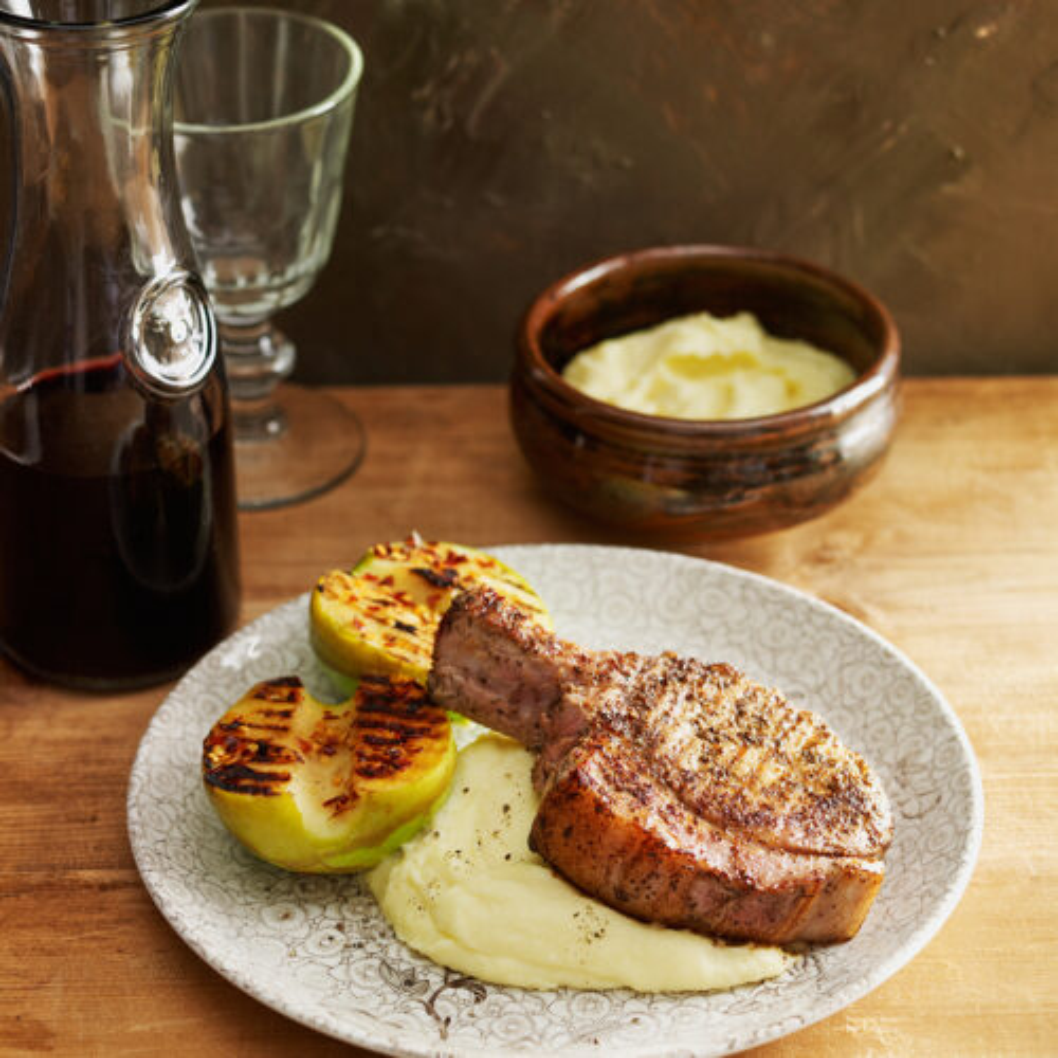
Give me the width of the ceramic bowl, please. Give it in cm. 13.4
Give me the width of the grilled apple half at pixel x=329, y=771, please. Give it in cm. 7.3
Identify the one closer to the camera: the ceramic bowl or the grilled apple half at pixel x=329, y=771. grilled apple half
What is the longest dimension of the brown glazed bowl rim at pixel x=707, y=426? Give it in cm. 13.2
